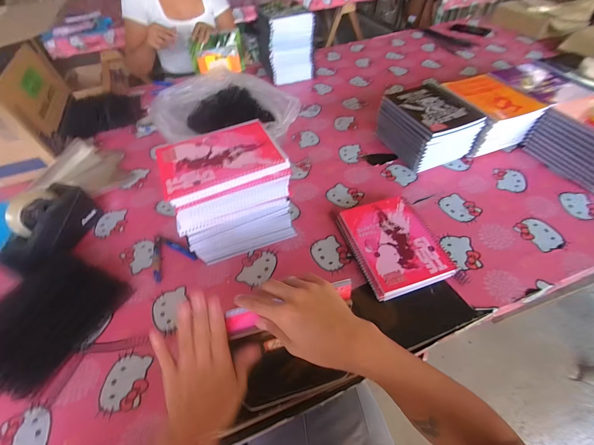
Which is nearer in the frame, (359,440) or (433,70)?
(359,440)

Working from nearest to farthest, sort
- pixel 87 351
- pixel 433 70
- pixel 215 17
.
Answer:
pixel 87 351 → pixel 433 70 → pixel 215 17

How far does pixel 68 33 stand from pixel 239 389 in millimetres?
2380

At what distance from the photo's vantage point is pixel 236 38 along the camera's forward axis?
105.4 centimetres

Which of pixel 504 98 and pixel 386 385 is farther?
pixel 504 98

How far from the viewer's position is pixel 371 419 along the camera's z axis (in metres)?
0.539

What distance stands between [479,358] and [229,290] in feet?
4.384

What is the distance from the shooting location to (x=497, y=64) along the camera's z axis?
1.075 m

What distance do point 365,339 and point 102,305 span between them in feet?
1.623

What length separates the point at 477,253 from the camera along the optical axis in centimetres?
54.4

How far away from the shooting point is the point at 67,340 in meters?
0.467

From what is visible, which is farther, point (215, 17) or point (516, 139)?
point (215, 17)

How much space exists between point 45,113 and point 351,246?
95.7cm

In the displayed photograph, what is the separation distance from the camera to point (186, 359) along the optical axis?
0.314 metres

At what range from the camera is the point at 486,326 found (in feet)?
4.100

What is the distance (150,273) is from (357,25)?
2642 mm

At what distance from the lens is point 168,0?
1.062 meters

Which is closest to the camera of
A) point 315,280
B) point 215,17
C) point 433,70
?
point 315,280

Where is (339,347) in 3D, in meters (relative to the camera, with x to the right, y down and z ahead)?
(0.043, 0.127, 0.275)

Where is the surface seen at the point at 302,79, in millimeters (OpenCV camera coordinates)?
(21, -570, 1080)

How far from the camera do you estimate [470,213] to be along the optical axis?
0.609m

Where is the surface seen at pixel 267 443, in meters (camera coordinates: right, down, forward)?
(-0.056, 0.424, 0.518)

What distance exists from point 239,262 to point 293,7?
99.5 centimetres
